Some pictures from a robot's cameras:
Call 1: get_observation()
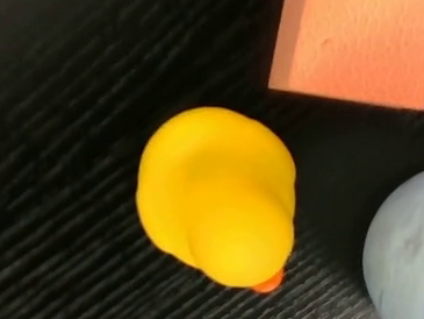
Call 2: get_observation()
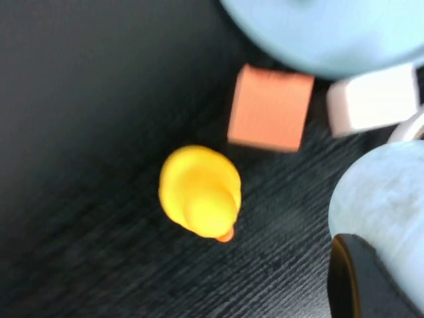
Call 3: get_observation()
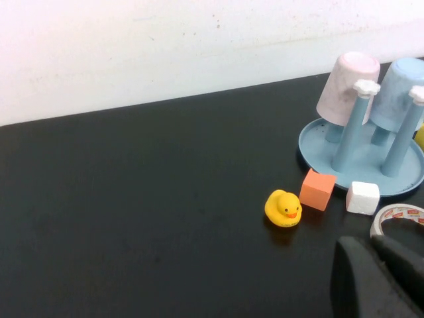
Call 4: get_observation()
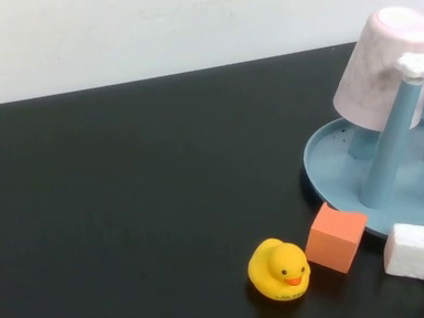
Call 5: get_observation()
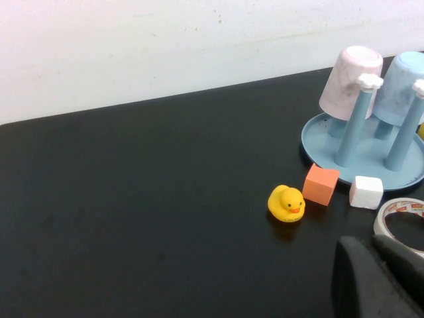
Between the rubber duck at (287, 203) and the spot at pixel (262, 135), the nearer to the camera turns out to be the rubber duck at (287, 203).
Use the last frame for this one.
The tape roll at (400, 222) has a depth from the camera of 54 centimeters.
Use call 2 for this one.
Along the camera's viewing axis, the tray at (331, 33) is 27 centimeters out.
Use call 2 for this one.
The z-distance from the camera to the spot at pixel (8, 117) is 26 centimeters.
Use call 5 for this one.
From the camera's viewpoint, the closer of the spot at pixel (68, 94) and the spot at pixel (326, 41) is the spot at pixel (68, 94).
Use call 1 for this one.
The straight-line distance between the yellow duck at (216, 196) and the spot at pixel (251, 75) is 6 centimeters.
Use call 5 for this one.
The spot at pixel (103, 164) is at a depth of 59 centimeters.
